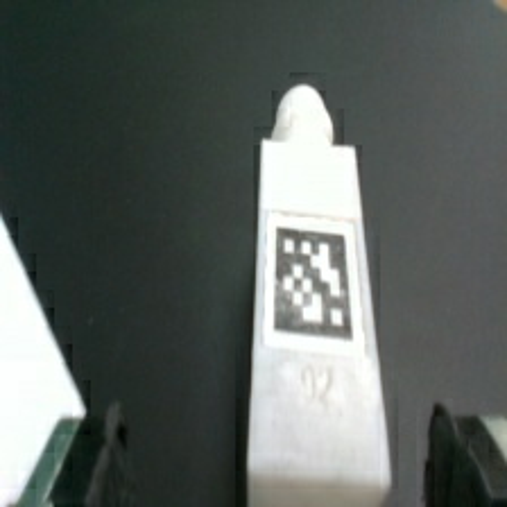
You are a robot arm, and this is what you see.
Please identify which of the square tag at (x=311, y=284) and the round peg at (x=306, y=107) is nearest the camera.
the square tag

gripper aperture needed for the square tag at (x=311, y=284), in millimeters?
25 millimeters

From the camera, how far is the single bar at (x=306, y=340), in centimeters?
8.9 centimeters

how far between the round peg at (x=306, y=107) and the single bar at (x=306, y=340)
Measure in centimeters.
5.8 centimeters

